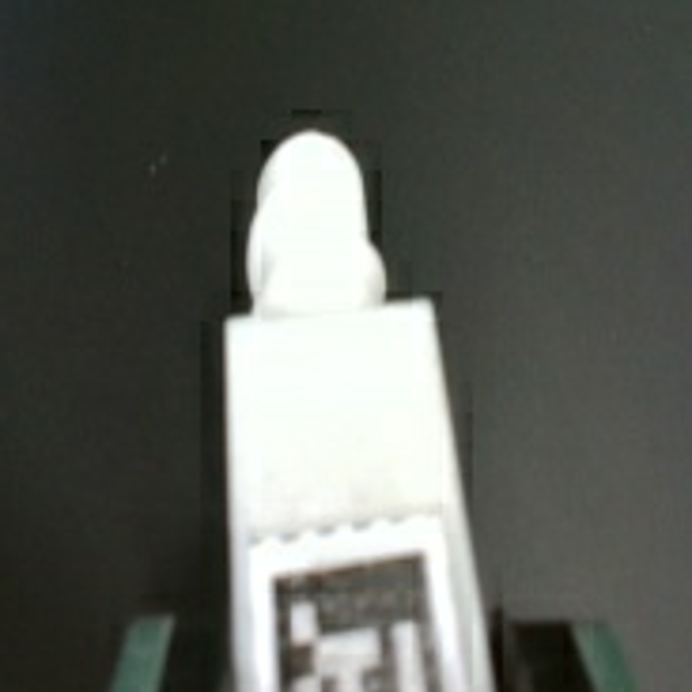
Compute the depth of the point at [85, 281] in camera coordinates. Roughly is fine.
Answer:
Roughly 12 cm.
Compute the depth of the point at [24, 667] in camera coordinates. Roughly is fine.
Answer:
Roughly 10 cm.
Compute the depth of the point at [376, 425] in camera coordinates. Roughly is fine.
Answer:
Roughly 7 cm.
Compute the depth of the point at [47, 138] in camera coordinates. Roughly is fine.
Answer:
Roughly 13 cm.
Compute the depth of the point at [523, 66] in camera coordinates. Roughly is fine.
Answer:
Roughly 15 cm.
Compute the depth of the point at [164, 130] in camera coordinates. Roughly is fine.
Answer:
Roughly 13 cm.
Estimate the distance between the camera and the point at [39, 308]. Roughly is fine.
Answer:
It's 12 cm away.
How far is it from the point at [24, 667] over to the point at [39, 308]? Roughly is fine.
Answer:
4 cm
